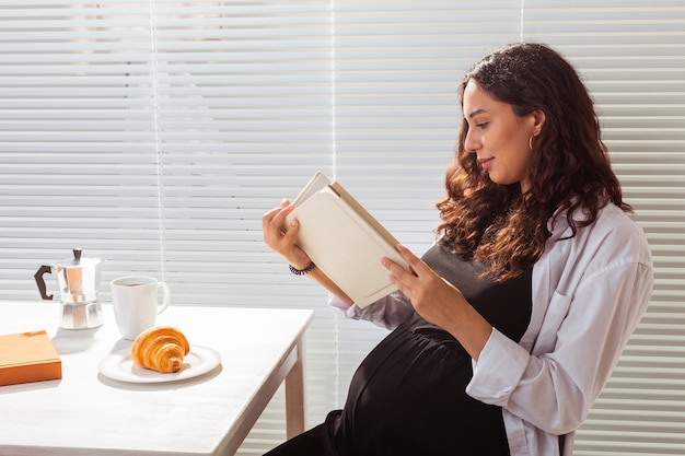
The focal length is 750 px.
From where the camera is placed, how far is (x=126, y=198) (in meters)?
2.11

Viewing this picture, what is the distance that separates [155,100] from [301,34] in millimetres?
444

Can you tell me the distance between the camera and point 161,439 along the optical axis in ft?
3.68

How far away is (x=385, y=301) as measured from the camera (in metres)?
1.73

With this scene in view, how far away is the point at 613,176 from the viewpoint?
147cm

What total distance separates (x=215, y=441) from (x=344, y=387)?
1.02 metres

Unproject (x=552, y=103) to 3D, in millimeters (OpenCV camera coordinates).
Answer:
(406, -241, 1443)

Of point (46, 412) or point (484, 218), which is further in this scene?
point (484, 218)

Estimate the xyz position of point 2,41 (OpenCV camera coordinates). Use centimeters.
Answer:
(-96, -53, 210)

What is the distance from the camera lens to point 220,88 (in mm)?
2020

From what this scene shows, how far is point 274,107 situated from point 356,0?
35 cm

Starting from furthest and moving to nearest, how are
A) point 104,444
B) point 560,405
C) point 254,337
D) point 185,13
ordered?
1. point 185,13
2. point 254,337
3. point 560,405
4. point 104,444

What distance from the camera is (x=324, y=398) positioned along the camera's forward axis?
212 centimetres

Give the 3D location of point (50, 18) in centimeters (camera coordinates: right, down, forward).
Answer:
(-81, -58, 207)

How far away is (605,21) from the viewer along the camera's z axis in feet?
6.14

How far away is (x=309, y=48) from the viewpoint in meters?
1.97

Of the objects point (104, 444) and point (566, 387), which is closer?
point (104, 444)

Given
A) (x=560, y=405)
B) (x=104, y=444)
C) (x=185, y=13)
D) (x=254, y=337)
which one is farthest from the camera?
(x=185, y=13)

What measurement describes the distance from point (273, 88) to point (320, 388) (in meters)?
0.85

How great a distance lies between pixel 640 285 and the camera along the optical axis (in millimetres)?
1346

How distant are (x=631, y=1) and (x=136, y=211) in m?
1.42

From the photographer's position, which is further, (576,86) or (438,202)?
(438,202)

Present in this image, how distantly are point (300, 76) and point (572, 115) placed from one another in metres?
0.79
